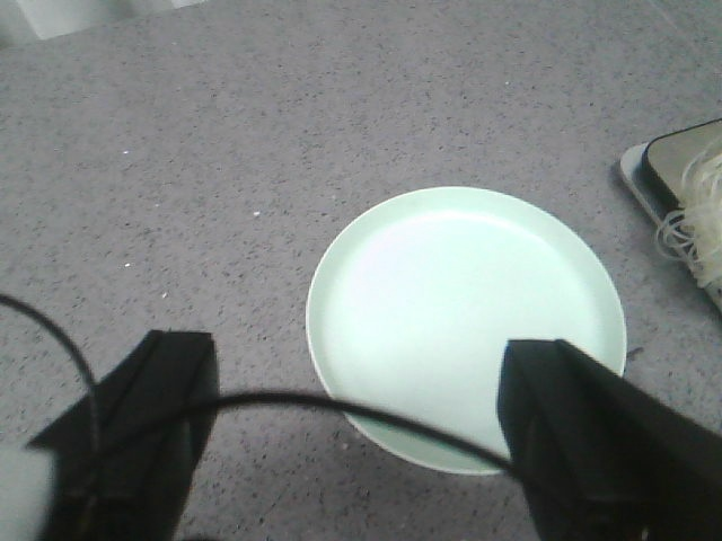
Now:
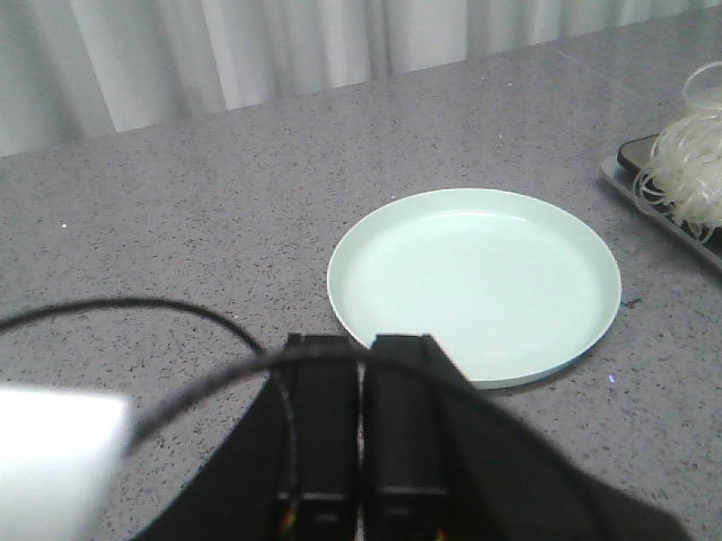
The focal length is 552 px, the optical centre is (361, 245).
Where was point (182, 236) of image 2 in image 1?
[136, 222]
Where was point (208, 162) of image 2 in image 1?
[157, 102]
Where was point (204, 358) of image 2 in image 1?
hidden
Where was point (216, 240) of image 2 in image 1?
[176, 232]
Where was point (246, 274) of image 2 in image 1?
[215, 286]
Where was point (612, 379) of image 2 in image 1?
hidden
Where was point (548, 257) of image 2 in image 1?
[549, 286]
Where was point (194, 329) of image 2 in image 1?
hidden
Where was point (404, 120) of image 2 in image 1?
[393, 44]
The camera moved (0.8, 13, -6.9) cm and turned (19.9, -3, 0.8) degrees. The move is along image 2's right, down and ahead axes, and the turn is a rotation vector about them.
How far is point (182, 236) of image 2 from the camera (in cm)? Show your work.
In image 1: (136, 222)
Lens distortion: small
With the camera's turn undone = (136, 222) rotated by (-19.9, 3, -0.8) degrees = (160, 421)
Parallax in y = 421 − 236 = 185 px
Pixels from centre = 421 − 245 = 176 px
Depth = (focal length × move down − pixels from centre × move ahead) ÷ parallax = (552 × 13 − 176 × (-6.9)) ÷ 185 = (7176 − (-1214.4)) ÷ 185 = 8390.4 ÷ 185 = 45.4 cm
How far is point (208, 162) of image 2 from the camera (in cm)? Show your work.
In image 1: (157, 102)
Lens distortion: small
With the camera's turn undone = (157, 102) rotated by (-19.9, 3, -0.8) degrees = (194, 300)
Parallax in y = 300 − 162 = 138 px
Pixels from centre = 300 − 245 = 55 px
Depth = (focal length × move down − pixels from centre × move ahead) ÷ parallax = (552 × 13 − 55 × (-6.9)) ÷ 138 = (7176 − (-379.5)) ÷ 138 = 7555.5 ÷ 138 = 54.8 cm
